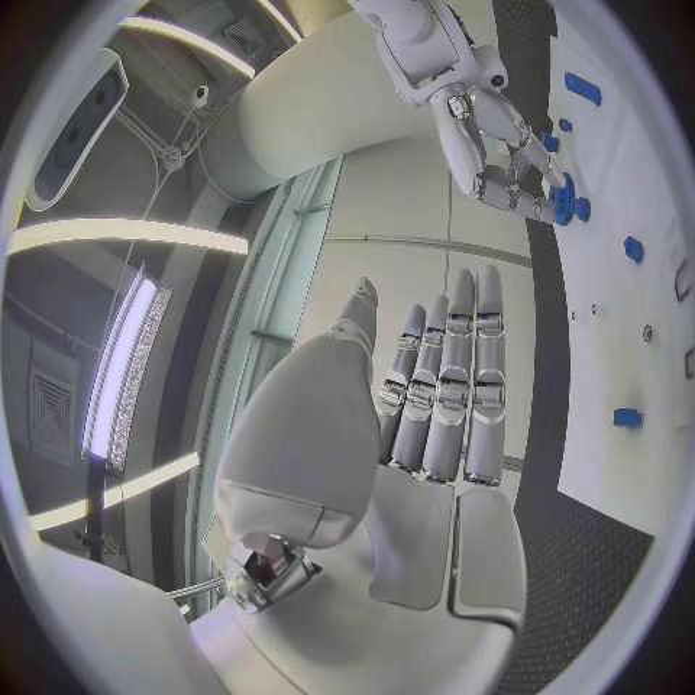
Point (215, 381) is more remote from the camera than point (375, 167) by 0.3 meters.
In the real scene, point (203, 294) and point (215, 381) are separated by 0.7 meters, point to point.
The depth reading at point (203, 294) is 1.5 meters.
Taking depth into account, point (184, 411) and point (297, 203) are 2.2 meters apart.
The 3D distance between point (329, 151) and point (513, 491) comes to 2.1 meters.
